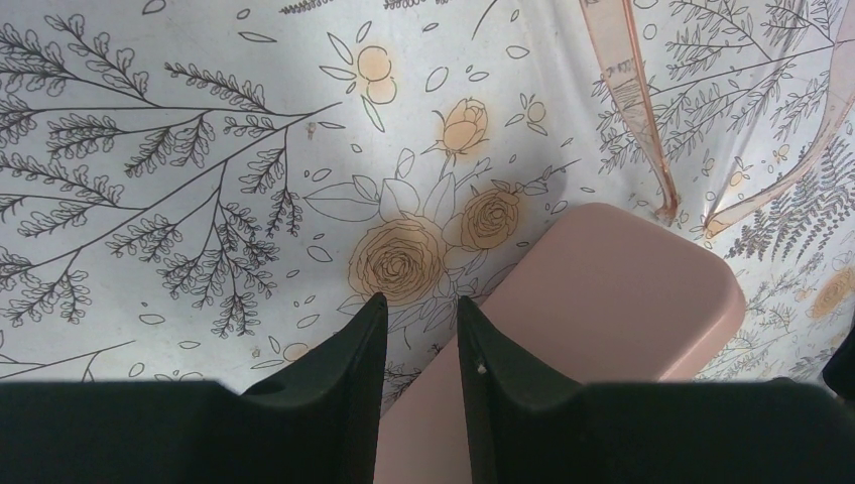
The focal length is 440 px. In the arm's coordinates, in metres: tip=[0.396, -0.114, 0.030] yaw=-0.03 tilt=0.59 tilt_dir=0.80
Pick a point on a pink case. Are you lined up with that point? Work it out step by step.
Pink case: at (618, 301)
Going straight down, the gripper lands at: (399, 272)
Error right in the picture ~ 0.052 m
Error up in the picture ~ 0.007 m (measured in the arm's xy plane; from this camera angle, the point appears below the landing spot)
Picture right, in the arm's axes = (cos(yaw), sin(yaw)) = (cos(-0.03), sin(-0.03)) = (1.000, -0.030)
Picture up, in the arm's axes = (-sin(yaw), cos(yaw)) = (0.030, 1.000)
Move = error right * picture right + error up * picture up = 0.052 * (1.000, -0.030) + 0.007 * (0.030, 1.000) = (0.052, 0.005) m
New position = tip + move = (0.396, -0.114) + (0.052, 0.005) = (0.448, -0.109) m
Length of the move = sqrt(0.052**2 + 0.005**2) = 0.052 m
Lined up (within 0.02 m)? 0.052 >= 0.02, so no
